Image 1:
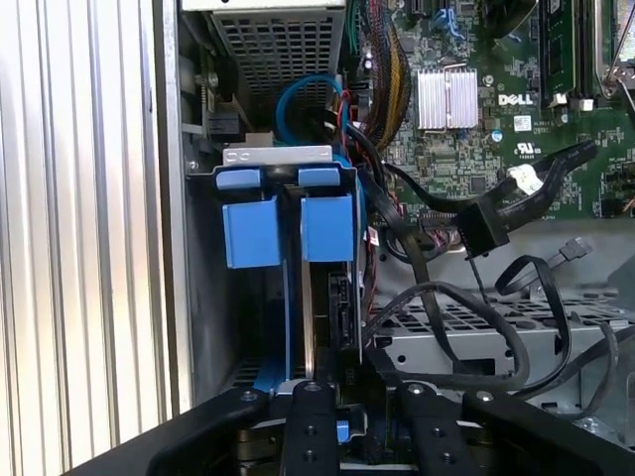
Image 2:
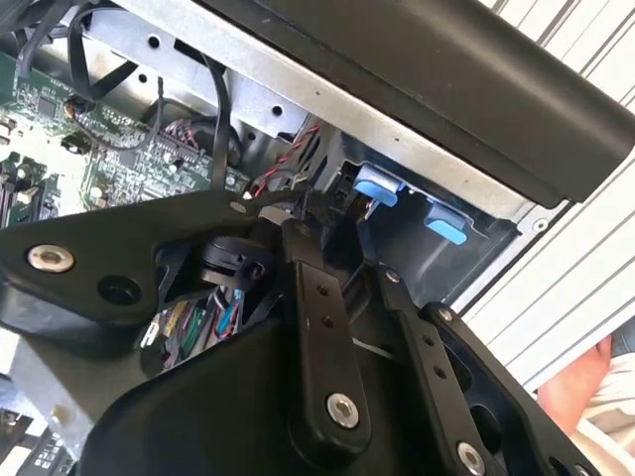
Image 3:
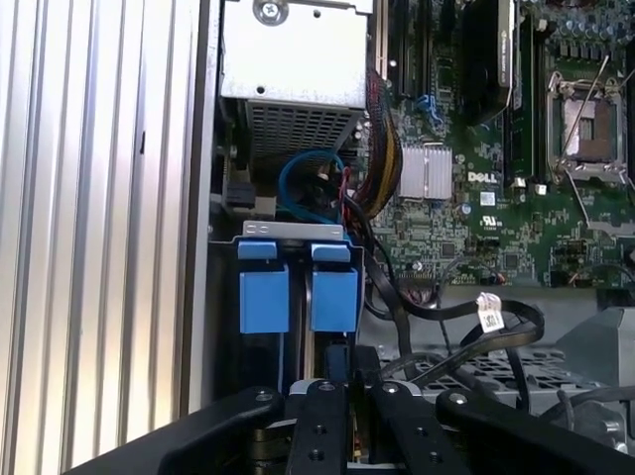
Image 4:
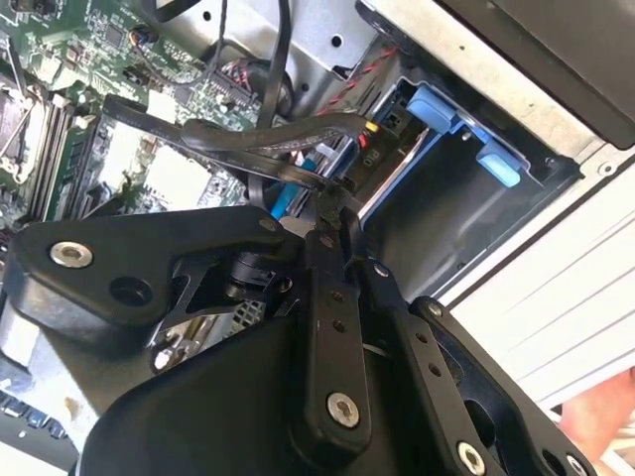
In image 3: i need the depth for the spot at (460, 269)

Approximately 32.6 cm.

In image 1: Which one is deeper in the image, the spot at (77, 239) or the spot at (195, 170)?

The spot at (77, 239).

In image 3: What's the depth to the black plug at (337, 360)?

Approximately 17.2 cm.

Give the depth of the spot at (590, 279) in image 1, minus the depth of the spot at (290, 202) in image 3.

7.2 cm.

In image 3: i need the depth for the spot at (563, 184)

Approximately 34.1 cm.

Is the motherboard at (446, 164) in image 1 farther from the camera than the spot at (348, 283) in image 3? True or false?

True.

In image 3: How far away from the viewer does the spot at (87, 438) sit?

Approximately 29.9 cm.

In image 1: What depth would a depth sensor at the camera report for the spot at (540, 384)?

Approximately 20.2 cm.

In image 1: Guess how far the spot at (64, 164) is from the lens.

Approximately 31.1 cm.

